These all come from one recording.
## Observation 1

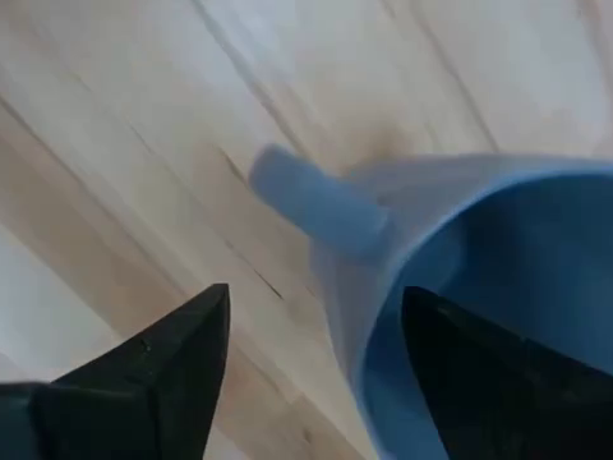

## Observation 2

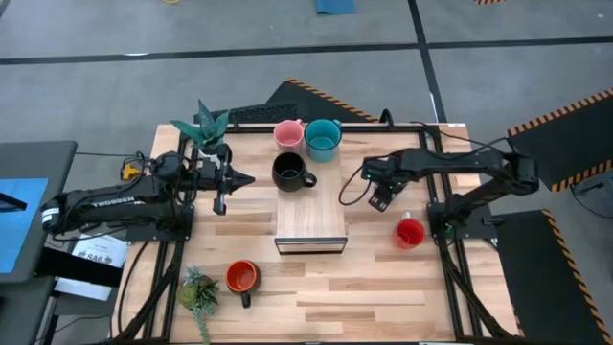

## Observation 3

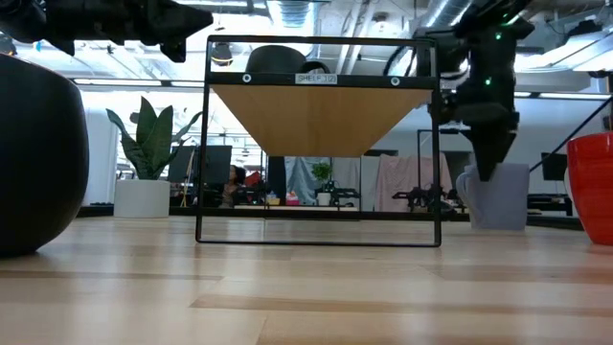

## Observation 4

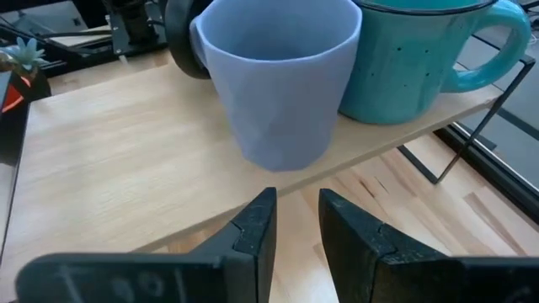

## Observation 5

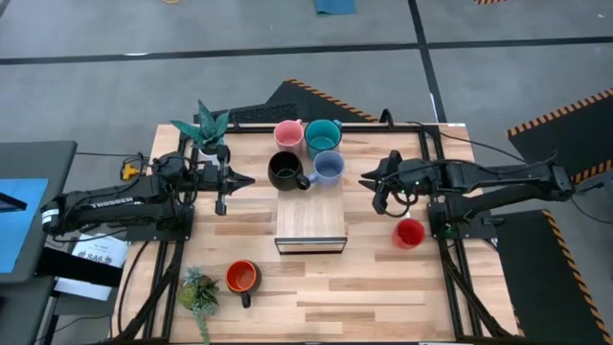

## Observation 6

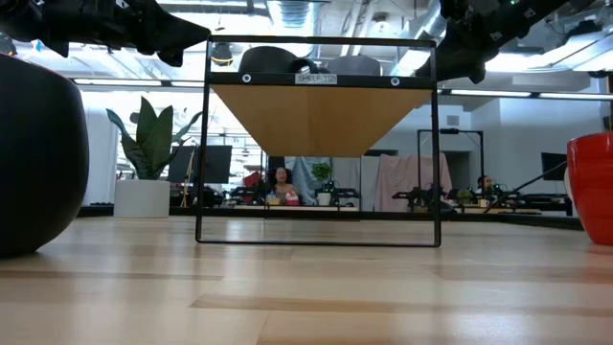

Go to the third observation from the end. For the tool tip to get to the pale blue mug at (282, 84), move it 0.4 cm to the left, 3.9 cm up and 4.5 cm forward.
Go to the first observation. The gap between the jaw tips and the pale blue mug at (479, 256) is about 10.1 cm.
